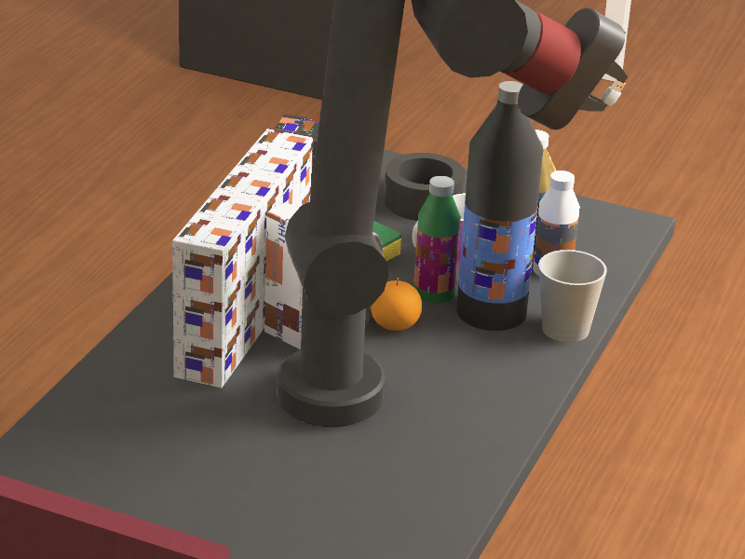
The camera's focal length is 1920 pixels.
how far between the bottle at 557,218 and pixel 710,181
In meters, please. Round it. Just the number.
1.7
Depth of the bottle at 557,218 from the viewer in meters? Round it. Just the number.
2.4
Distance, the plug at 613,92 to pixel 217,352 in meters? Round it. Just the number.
0.5
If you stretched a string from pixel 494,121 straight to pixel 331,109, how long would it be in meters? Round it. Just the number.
0.3
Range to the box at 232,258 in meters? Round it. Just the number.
2.2
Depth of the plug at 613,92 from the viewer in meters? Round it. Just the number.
2.1
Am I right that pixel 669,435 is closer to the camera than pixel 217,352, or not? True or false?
False
